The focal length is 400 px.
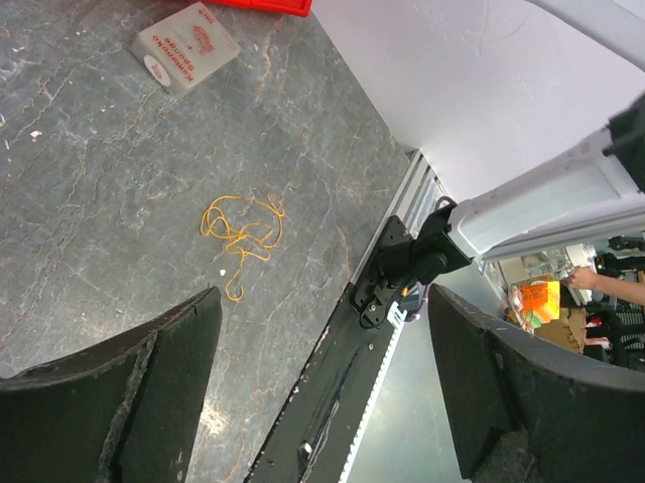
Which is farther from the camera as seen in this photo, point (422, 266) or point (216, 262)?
point (422, 266)

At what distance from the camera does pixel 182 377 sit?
0.354 ft

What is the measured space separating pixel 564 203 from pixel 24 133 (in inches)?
19.98

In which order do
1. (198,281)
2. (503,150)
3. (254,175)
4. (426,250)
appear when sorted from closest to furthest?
1. (198,281)
2. (254,175)
3. (426,250)
4. (503,150)

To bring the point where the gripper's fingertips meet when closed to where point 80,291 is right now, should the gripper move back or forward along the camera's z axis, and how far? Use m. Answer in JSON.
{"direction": "forward", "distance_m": 0.173}

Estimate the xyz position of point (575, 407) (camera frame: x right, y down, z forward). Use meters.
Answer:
(0.038, 0.025, 0.060)

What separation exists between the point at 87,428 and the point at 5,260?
30.4 cm

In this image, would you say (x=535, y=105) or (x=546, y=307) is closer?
(x=535, y=105)

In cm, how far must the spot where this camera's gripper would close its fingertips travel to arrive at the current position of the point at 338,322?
38.5

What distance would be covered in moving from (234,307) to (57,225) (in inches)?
7.01

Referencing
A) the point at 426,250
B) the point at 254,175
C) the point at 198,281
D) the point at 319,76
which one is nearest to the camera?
the point at 198,281

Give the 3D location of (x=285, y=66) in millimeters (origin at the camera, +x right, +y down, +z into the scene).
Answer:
(-63, -257, 576)

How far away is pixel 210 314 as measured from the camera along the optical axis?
13.3cm

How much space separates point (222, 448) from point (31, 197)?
27.7 centimetres

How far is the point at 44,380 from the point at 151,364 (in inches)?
1.09

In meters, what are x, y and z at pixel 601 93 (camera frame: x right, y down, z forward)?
(0.436, -0.239, 0.625)

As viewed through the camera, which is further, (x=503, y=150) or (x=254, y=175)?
(x=503, y=150)

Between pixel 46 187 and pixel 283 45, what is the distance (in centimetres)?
39.7

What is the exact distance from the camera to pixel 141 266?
1.188 ft

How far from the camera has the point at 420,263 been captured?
20.86 inches

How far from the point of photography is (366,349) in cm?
54.7

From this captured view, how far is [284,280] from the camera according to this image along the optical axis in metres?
0.48

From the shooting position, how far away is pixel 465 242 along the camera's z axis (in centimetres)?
49.3

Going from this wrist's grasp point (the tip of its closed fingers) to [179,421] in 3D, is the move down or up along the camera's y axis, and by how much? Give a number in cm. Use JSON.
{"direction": "down", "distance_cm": 2.9}

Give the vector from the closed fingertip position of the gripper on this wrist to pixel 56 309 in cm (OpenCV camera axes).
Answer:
(-21.2, 3.3, 15.9)

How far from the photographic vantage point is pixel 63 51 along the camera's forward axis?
358 mm

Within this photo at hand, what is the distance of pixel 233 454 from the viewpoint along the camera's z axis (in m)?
0.38
